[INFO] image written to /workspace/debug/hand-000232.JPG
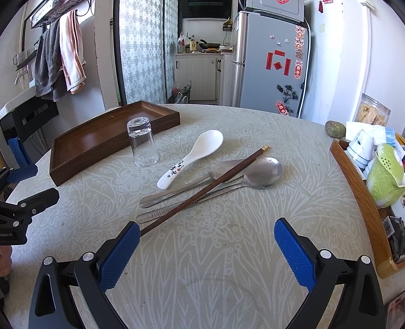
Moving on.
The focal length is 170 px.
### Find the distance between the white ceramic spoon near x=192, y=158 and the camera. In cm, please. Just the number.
23.4

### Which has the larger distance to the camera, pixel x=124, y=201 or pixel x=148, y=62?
pixel x=148, y=62

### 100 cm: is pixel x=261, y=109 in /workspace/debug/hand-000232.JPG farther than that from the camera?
no

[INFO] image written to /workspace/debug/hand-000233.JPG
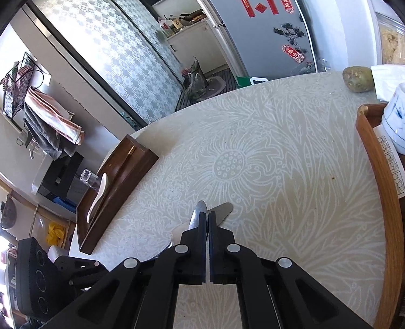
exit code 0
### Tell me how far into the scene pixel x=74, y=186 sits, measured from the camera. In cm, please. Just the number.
96.3

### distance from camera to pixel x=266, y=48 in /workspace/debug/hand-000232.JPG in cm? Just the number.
64.8

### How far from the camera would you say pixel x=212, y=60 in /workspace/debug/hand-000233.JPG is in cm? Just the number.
177.2

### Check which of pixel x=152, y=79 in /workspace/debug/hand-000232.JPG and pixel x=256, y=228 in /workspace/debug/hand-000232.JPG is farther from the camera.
pixel x=152, y=79 in /workspace/debug/hand-000232.JPG

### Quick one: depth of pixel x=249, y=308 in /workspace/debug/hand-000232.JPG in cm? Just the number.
9.2

